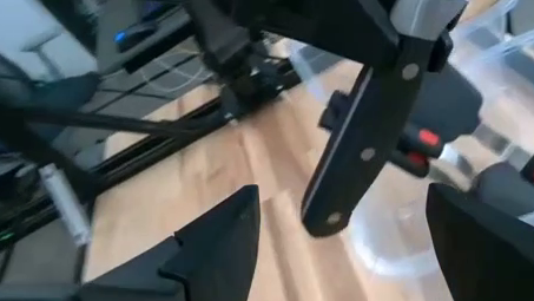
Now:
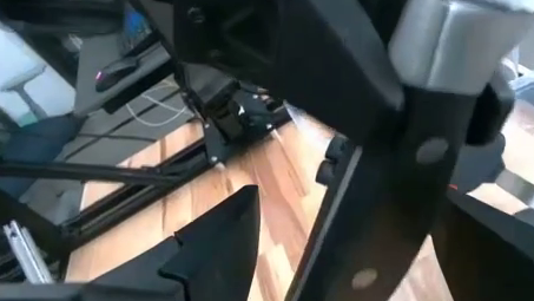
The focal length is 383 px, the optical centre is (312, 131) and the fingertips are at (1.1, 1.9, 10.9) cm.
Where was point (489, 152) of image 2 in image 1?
[467, 108]
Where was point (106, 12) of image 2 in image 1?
out of view
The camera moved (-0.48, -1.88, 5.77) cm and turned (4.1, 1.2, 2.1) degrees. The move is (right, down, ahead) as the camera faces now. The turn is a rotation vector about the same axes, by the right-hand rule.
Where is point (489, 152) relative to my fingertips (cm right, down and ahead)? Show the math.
In image 1: (467, 108)
Lens distortion: small
Without the rotation = (467, 108) rotated by (-4.1, -1.2, -2.1) degrees = (457, 130)
Parallax in x = 457 - 489 = -32 px
Pixels from centre = 457 - 312 = 145 px
Depth = (focal length * move right - pixels from centre * move ahead) / parallax = (383 * (-0.48) - 145 * 5.77) / (-32) = (-183.84 - 836.65) / (-32) = -1020.49 / (-32) = 31.9 cm
Right of the camera = (x - centre x) * depth / focal length = (489 - 312) * 31.9 / 383 = 14.7 cm
Down from the camera = (y - centre y) * depth / focal length = (152 - 131) * 31.9 / 383 = 1.7 cm
From the fingertips = (right, down, depth) - fingertips = (14.7, 1.7, 31.9) - (1.1, 1.9, 10.9) = (13.6, -0.2, 21.0) cm
Would closing now pinch that exact spot? no
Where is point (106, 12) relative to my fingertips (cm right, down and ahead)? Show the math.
In image 1: out of view, so can't triangulate
Estimated depth: about 12.5 cm
Right of the camera = (x - centre x) * depth / focal length = (106 - 312) * 12.5 / 383 = -6.7 cm
Down from the camera = (y - centre y) * depth / focal length = (12 - 131) * 12.5 / 383 = -3.9 cm
From the fingertips = (right, down, depth) - fingertips = (-6.7, -3.9, 12.5) - (1.1, 1.9, 10.9) = (-7.8, -5.8, 1.6) cm
Would closing now pinch that exact spot? no
